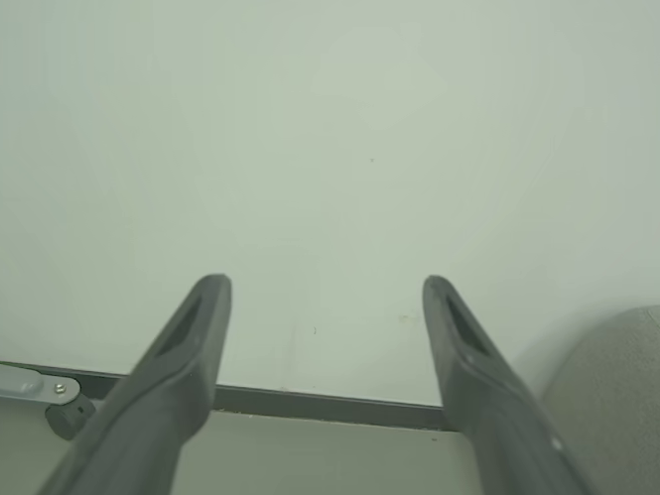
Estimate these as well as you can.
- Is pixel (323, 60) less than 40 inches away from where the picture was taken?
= yes
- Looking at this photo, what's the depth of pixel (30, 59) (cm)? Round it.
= 49
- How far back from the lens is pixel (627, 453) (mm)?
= 552
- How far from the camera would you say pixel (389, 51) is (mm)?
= 518
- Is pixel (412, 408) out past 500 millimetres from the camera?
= yes
